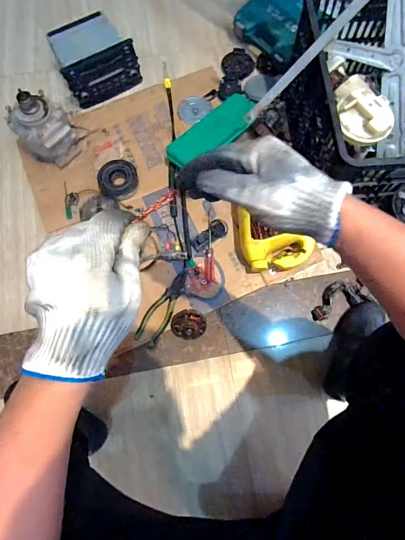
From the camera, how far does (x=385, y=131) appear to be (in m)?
0.658

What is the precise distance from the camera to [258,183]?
11.24 inches

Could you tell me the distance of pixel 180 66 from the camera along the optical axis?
1.082 m

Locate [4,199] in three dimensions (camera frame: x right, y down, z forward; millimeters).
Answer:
(-553, -196, 963)

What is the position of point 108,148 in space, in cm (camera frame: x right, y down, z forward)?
(-27.1, -35.1, 98.7)

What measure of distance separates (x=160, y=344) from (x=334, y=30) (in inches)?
30.60

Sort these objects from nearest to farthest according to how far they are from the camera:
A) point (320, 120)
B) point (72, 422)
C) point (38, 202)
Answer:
point (72, 422), point (320, 120), point (38, 202)

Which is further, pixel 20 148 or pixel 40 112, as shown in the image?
pixel 20 148

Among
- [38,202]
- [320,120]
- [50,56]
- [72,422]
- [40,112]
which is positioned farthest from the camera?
[50,56]

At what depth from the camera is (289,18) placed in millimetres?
972

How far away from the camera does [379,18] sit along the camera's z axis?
633mm

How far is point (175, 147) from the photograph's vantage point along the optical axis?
0.896 metres

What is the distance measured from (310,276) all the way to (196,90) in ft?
2.219

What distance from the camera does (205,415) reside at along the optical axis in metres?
0.745

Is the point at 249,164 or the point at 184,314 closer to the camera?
the point at 249,164

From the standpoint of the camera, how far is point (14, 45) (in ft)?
3.775

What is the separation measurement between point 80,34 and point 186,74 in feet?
1.034

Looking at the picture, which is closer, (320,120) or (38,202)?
(320,120)

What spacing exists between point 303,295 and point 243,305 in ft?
0.513

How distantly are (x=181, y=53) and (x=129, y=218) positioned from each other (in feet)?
3.423

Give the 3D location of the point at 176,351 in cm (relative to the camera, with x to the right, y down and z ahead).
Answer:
(-6.1, 20.2, 80.8)

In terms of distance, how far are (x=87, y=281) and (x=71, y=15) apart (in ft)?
4.250

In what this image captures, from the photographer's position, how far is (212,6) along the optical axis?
1.144 m
